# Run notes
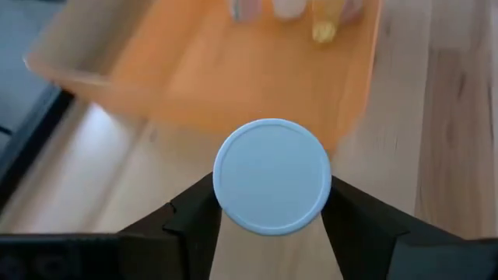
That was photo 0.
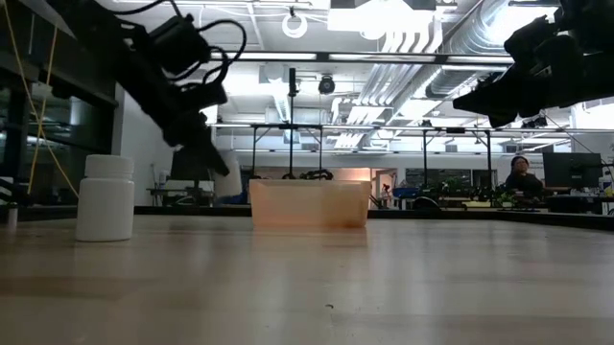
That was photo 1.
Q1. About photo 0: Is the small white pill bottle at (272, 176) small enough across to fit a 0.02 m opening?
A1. no

